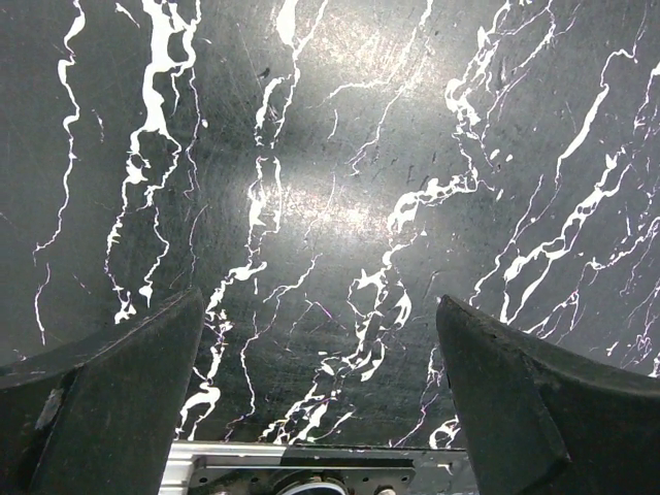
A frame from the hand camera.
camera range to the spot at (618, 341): 36.4 cm
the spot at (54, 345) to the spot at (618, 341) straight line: 44.7 cm
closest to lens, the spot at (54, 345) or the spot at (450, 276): The spot at (54, 345)
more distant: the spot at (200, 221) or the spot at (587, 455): The spot at (200, 221)
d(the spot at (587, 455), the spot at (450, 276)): 22.5 cm
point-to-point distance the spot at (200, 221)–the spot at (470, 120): 16.7 cm
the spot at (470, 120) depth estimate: 23.7 cm
